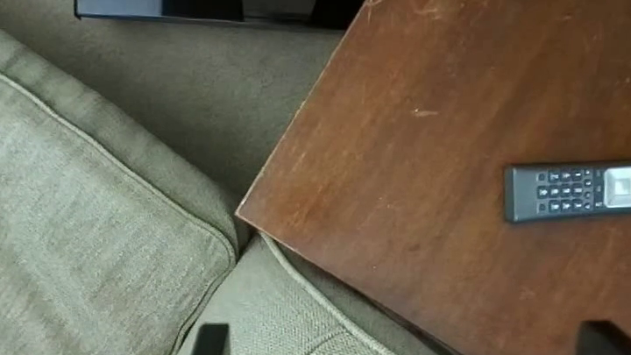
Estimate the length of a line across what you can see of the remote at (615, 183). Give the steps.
Actual size ≈ 4.5 cm
Edge pixels: (614, 161), (617, 213)
Size in the image = √((617 − 614)² + (213 − 161)²) = 52 px
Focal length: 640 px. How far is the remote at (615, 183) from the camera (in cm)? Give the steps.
Depth = focal length × actual size / size in the image = 640 × 4.5 / 52 = 55.4 cm
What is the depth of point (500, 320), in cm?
59.0
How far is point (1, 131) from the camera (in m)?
0.684
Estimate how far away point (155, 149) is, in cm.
73.9
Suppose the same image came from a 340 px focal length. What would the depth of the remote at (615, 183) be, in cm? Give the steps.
Depth = focal length × actual size / size in the image = 340 × 4.5 / 52 = 29.4 cm
